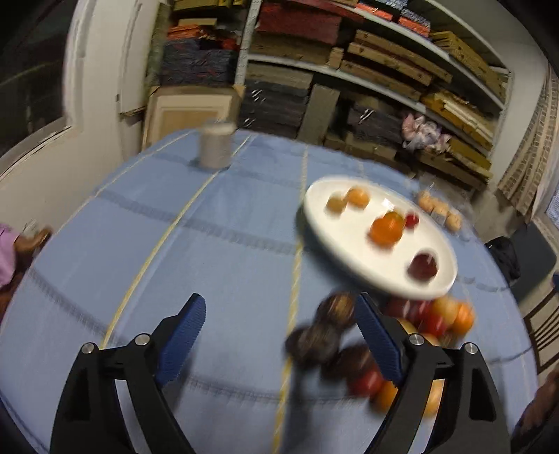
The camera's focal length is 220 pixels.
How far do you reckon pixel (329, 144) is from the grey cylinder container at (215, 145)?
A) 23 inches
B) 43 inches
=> B
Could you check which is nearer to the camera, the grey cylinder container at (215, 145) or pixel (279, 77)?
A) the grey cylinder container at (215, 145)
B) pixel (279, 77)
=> A
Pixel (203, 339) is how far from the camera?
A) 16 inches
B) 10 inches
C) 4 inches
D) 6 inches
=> D
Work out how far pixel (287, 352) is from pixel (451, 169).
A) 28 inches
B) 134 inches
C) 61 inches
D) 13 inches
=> C
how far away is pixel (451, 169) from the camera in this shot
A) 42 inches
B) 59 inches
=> A
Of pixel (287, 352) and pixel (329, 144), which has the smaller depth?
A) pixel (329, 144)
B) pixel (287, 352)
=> B
